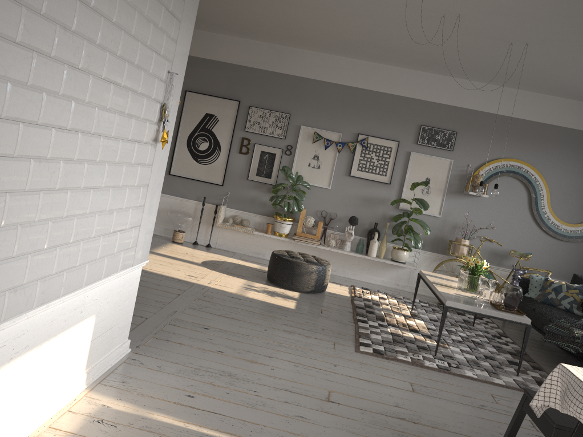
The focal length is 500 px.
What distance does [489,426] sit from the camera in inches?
130

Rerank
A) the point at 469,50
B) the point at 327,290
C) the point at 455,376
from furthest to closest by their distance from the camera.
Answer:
1. the point at 327,290
2. the point at 469,50
3. the point at 455,376

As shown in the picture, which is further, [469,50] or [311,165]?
[311,165]

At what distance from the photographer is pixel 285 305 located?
506cm

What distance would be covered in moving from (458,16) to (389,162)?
8.79 feet

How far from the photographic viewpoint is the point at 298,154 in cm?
705

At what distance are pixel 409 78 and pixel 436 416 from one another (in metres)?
4.82

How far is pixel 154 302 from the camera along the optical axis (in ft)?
14.1

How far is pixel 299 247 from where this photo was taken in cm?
717

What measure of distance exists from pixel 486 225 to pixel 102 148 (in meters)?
5.84

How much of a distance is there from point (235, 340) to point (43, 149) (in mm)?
2378

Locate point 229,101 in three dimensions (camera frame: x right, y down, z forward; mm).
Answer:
(-879, -1664, 7074)

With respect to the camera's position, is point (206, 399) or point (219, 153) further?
point (219, 153)

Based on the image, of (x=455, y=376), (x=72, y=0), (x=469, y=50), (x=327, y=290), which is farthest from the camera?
(x=327, y=290)

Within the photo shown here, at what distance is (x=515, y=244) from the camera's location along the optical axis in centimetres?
689

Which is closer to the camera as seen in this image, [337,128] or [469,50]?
[469,50]

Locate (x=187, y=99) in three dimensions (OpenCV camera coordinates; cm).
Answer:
(-148, -170, 713)

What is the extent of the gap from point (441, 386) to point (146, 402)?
217 cm

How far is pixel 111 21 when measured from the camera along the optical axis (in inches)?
81.7

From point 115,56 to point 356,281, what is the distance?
5.33 metres

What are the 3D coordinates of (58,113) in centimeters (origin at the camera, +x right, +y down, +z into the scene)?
(-86, -39, 185)

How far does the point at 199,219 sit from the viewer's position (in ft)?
23.9

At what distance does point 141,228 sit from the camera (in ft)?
9.70
